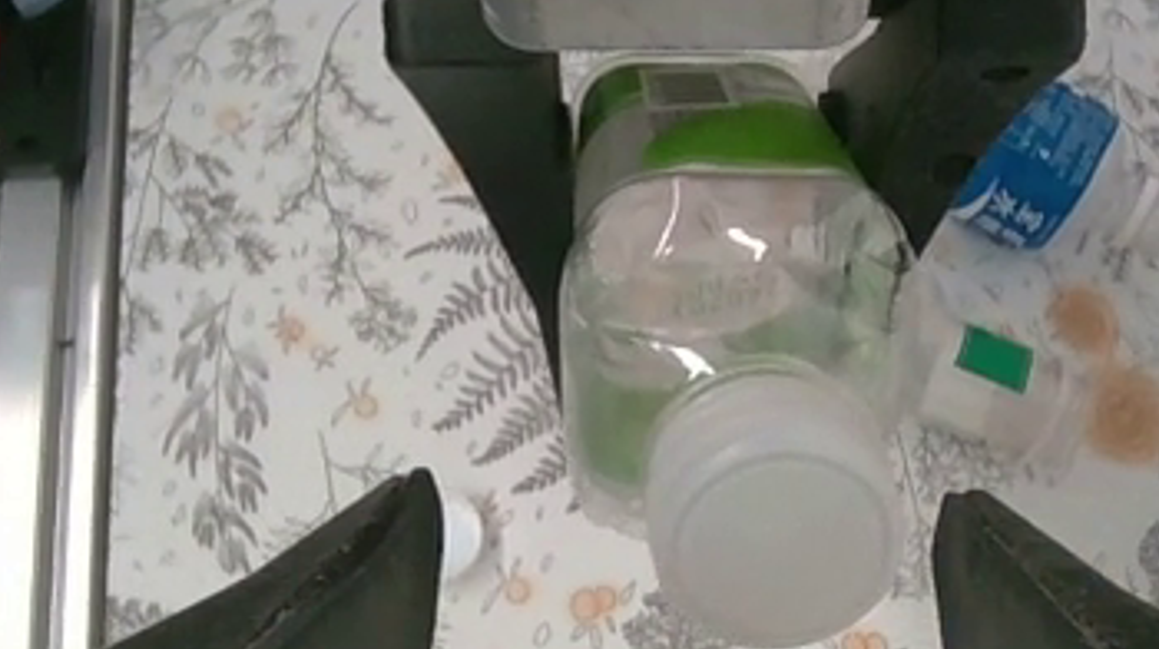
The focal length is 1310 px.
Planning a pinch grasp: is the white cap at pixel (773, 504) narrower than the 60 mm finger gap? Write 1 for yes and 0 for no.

1

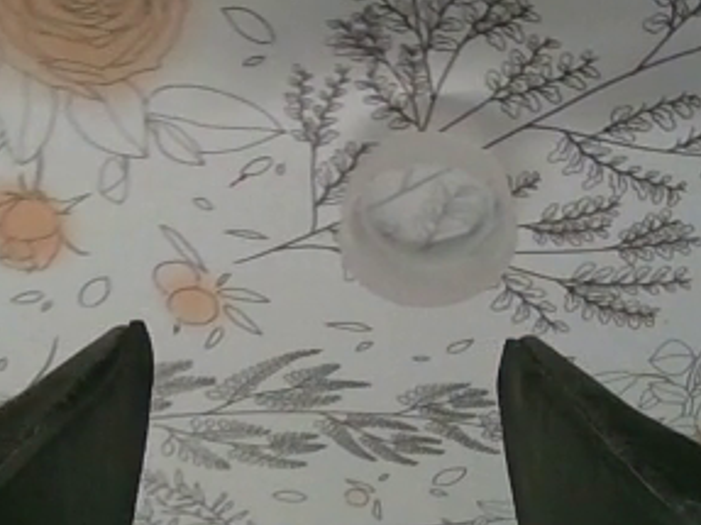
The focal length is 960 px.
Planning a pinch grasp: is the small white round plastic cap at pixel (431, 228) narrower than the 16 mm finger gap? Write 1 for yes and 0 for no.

0

